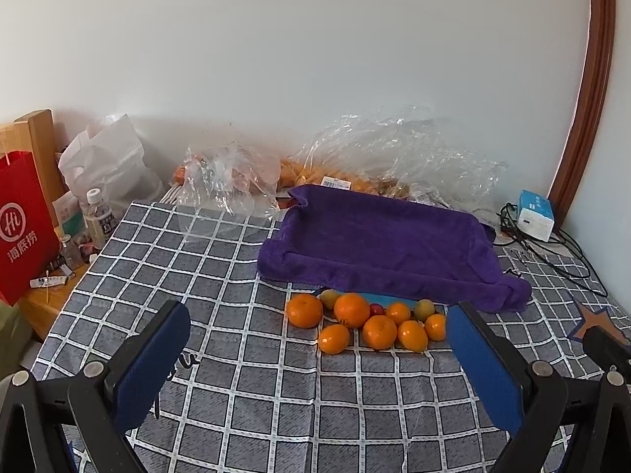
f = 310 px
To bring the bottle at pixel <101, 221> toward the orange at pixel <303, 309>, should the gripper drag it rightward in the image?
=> yes
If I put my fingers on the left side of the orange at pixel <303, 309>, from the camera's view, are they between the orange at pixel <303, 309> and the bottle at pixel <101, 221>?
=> yes
